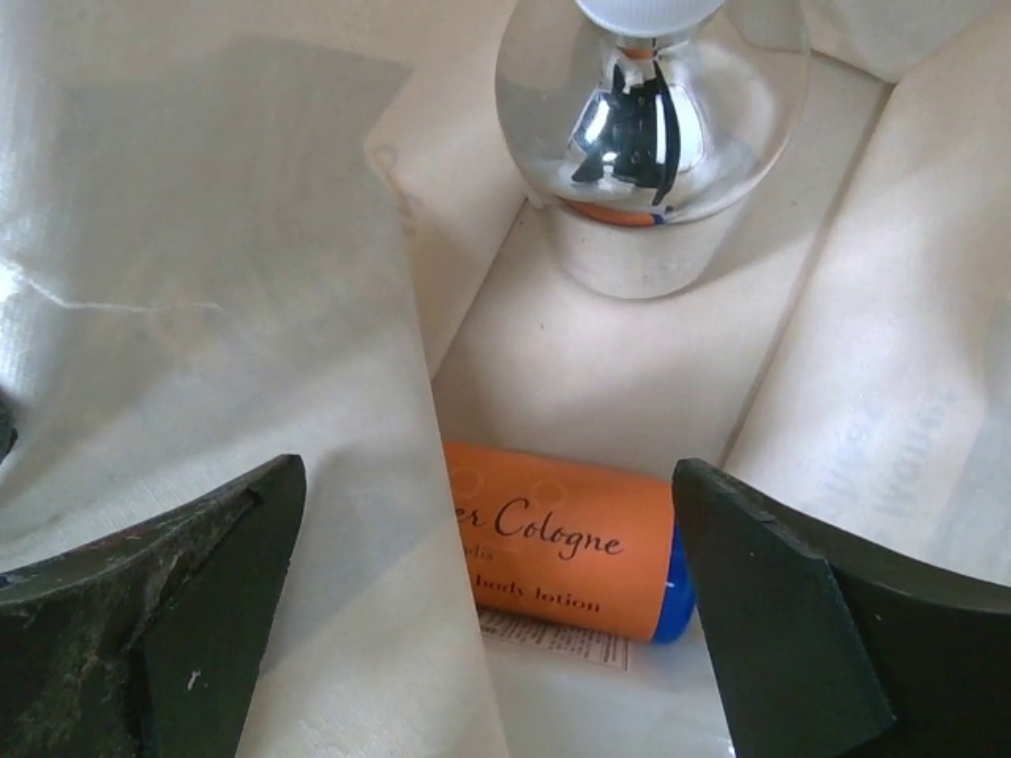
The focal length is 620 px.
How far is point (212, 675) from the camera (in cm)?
10.2
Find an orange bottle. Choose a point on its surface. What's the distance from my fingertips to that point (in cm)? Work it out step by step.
Where the fingertips would meet: pixel (489, 468), depth ~ 14.9 cm
Orange bottle: pixel (561, 545), depth ~ 19.1 cm
Ahead = object depth - fingertip depth = 19.1 - 14.9 = 4.2 cm
Right of the fingertips ~ 2.1 cm
Down from the fingertips ~ 3.0 cm
Straight-line distance = sqrt(ahead**2 + right**2 + down**2) = sqrt(4.2**2 + 2.1**2 + 3.0**2) = 5.6 cm
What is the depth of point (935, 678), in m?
0.06
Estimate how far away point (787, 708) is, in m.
0.10
